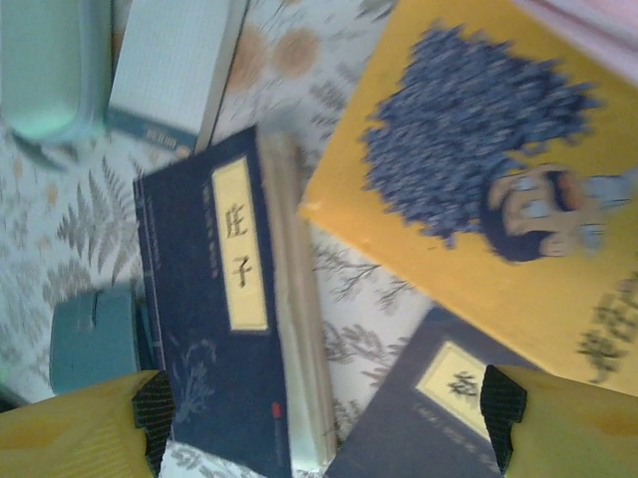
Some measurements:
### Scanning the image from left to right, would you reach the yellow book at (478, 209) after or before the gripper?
after

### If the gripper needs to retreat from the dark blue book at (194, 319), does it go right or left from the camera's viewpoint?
right

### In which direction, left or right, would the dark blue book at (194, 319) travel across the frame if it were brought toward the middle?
right

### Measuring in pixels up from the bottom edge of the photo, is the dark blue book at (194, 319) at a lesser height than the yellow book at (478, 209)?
yes

